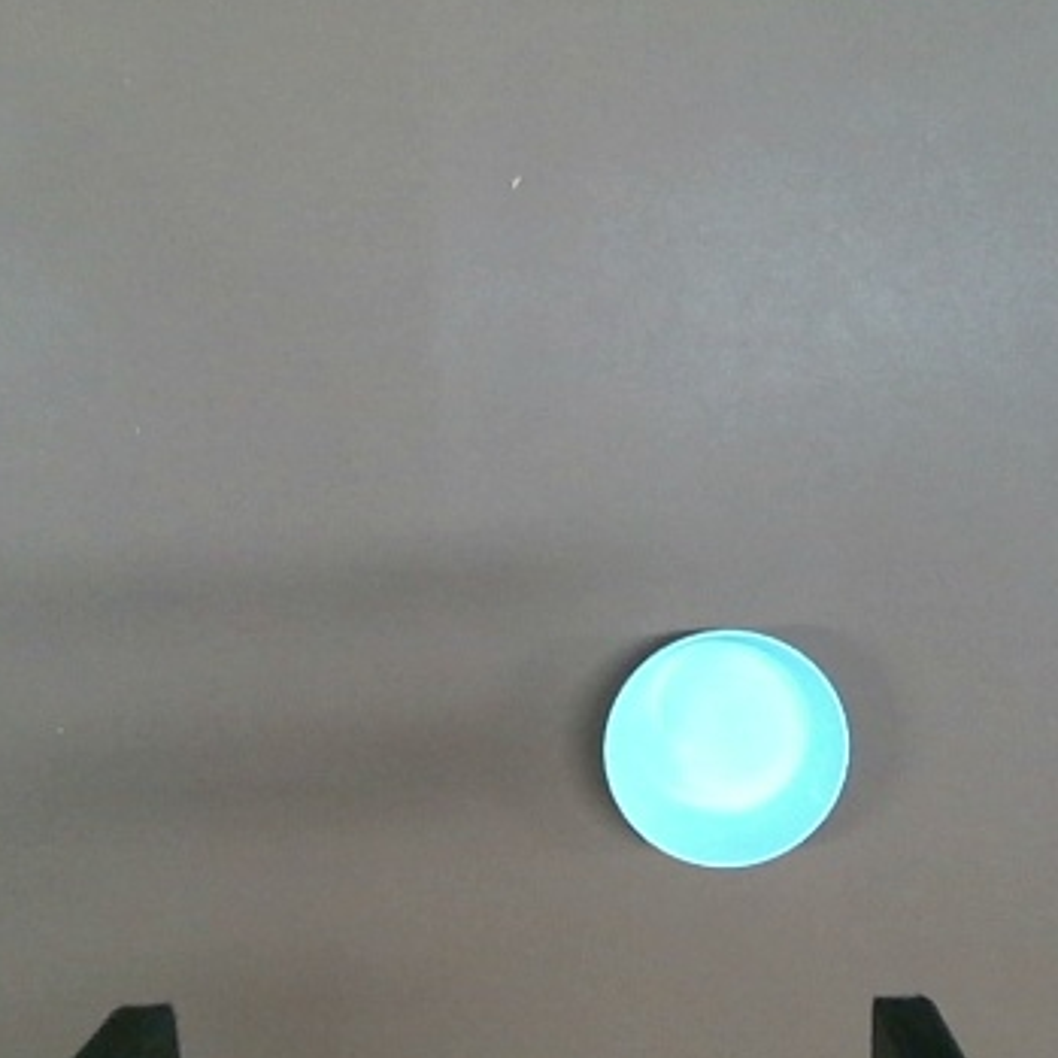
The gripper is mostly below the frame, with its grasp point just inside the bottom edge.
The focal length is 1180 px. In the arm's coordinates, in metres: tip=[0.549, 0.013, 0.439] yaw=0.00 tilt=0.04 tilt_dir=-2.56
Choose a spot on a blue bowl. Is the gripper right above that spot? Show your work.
Blue bowl: at (729, 723)
Spot straight below the gripper: (607, 588)
Offset right in the picture ~ 0.062 m
Offset up in the picture ~ -0.069 m
Picture right, in the arm's axes = (cos(yaw), sin(yaw)) = (cos(0.00), sin(0.00)) = (1.000, 0.000)
Picture up, in the arm's axes = (-sin(yaw), cos(yaw)) = (0.000, 1.000)
Move = offset right * picture right + offset up * picture up = 0.062 * (1.000, 0.000) + (-0.069) * (0.000, 1.000) = (0.062, -0.069) m
Goal = tip + move = (0.549, 0.013) + (0.062, -0.069) = (0.611, -0.056) m
Distance to move = sqrt(0.062**2 + (-0.069)**2) = 0.093 m
Lined up (within 0.02 m)? 0.093 >= 0.02, so no
